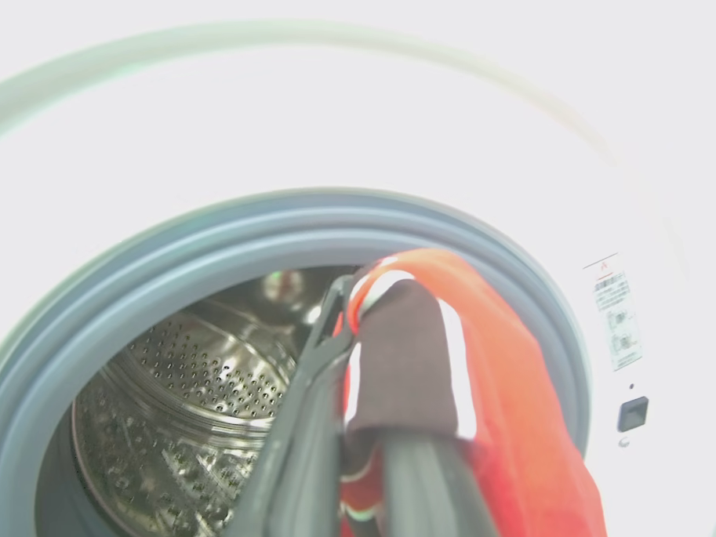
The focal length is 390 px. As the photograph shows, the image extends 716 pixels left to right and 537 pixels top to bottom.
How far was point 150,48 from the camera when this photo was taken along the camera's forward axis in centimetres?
12.8

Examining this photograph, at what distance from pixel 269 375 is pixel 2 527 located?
442mm

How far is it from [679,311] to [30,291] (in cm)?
32.9

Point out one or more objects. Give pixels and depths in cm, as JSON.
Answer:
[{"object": "perforated steel drum", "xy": [184, 408], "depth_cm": 58.5}]

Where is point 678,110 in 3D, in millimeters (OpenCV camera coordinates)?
(153, -76, 175)

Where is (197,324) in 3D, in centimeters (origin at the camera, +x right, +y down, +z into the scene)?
(-23.0, 8.1, 56.3)

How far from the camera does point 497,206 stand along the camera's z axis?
184 mm

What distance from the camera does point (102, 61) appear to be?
0.126 metres

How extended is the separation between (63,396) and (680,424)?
359mm

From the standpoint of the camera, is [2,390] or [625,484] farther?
[625,484]

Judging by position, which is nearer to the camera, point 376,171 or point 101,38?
point 101,38

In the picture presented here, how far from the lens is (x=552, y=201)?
0.190 m

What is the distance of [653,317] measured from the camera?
232 mm

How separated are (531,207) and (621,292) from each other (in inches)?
3.48

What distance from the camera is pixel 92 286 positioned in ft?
0.503

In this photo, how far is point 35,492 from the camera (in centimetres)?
17.5

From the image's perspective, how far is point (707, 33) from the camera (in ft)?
0.552

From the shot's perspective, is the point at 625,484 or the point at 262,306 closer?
the point at 625,484
